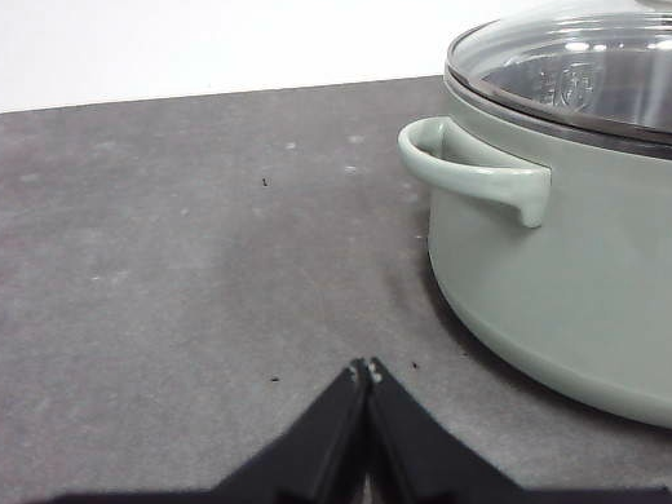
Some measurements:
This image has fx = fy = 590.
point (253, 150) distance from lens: 58.7 centimetres
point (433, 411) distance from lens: 27.9 centimetres
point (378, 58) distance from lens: 77.3 centimetres
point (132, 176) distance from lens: 54.8 centimetres
